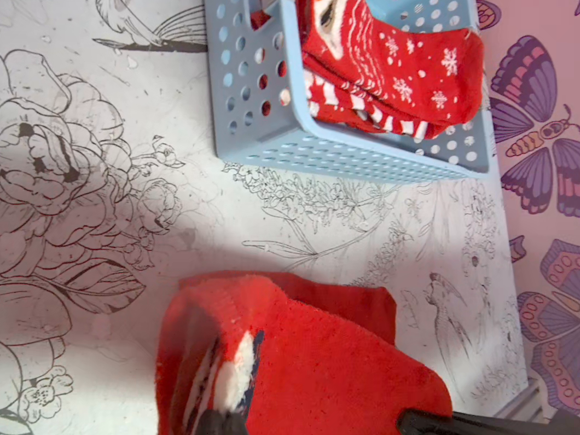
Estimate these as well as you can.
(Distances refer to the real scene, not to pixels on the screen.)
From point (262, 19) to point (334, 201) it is 6.6 inches.
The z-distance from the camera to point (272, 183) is 11.4 inches.
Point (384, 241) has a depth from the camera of 15.9 inches.
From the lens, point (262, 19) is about 8.7 inches away.
